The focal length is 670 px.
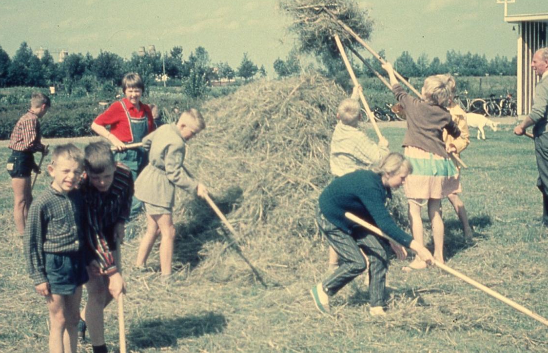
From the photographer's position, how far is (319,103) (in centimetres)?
743

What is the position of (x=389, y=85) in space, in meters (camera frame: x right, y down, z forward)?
(1.22, -0.96, 7.09)

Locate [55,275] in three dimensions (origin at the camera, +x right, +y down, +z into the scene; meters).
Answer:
(-1.33, 0.60, 4.10)

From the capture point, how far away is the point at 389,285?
19.7 feet

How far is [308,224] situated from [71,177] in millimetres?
3097

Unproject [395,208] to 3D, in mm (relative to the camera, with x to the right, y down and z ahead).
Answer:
(1321, 353, 7283)

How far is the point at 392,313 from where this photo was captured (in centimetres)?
516

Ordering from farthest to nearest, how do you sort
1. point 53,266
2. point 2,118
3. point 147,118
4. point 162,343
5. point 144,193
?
point 2,118, point 147,118, point 144,193, point 162,343, point 53,266

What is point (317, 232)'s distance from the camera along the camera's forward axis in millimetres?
6654

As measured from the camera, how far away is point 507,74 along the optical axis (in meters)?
67.7

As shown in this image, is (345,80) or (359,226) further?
(345,80)

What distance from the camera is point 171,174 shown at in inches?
236

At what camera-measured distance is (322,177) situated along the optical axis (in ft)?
22.7

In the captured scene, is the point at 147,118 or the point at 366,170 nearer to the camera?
the point at 366,170

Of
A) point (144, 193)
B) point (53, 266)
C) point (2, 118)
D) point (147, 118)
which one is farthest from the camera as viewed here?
point (2, 118)

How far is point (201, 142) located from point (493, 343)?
4.11m

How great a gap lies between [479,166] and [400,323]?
371 inches

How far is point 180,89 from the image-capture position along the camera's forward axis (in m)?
39.1

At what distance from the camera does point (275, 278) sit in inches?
246

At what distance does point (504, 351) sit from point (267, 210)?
2.84 m

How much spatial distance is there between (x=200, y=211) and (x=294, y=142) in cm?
122

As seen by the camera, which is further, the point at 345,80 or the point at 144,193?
the point at 345,80

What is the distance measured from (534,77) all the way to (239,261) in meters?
21.4
